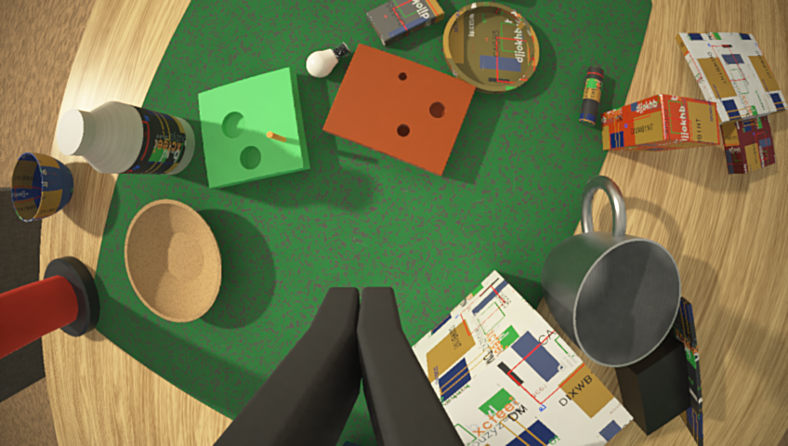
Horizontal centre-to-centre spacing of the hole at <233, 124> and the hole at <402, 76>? Approximately 0.14 metres.
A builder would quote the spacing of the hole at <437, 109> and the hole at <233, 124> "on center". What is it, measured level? Approximately 0.16 metres.
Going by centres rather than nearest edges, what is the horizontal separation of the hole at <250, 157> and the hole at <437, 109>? Approximately 0.15 metres.
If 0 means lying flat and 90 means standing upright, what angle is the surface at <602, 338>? Approximately 86 deg.
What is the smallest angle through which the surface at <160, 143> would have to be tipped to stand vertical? Approximately 0 deg.
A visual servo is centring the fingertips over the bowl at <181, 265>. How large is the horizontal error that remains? Approximately 0.19 metres.
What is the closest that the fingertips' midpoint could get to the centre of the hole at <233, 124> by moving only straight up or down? Approximately 0.15 metres.
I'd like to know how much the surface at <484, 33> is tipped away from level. Approximately 0 deg.
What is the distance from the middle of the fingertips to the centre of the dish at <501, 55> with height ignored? Approximately 0.17 metres.
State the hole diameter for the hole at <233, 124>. Approximately 0.02 metres.
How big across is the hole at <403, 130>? Approximately 0.01 metres.
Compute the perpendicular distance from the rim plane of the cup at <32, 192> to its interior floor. Approximately 0.05 metres.
